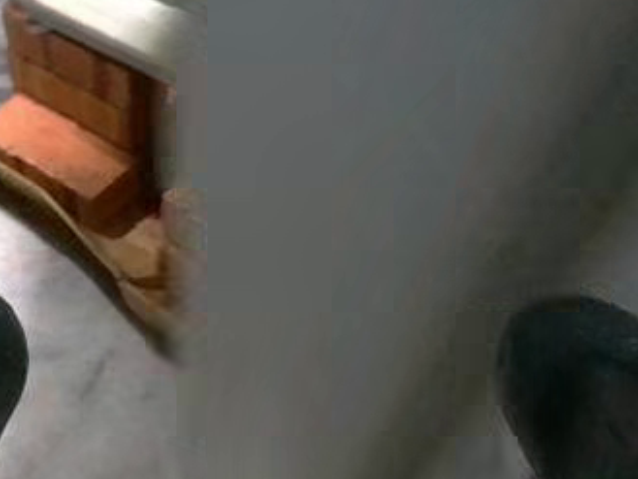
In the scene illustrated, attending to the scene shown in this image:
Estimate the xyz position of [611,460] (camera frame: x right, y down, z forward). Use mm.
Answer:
(29, 22, 81)

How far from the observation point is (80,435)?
790 millimetres

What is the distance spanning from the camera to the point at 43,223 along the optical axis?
0.940 m

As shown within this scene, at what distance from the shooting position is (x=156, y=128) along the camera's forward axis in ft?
3.084

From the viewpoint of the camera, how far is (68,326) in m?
0.860

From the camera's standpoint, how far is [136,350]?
858mm

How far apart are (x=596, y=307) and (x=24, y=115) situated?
3.188 feet

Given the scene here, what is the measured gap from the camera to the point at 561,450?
9.0 centimetres

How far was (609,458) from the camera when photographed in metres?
0.082

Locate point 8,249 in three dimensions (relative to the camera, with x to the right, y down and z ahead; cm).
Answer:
(-36.9, 1.1, 91.0)

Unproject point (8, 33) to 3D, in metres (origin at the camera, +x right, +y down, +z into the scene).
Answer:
(-0.371, -0.247, 0.923)

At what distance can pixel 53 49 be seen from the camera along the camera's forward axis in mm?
900

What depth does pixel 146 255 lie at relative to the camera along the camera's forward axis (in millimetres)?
927
